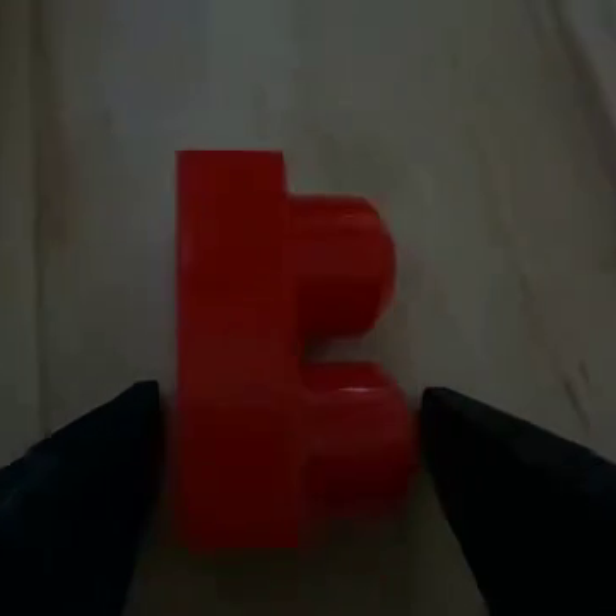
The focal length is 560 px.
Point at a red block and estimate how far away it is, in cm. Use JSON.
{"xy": [295, 428], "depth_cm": 8.4}
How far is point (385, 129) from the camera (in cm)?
12.7
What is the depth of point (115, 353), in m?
0.110
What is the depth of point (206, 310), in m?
0.087
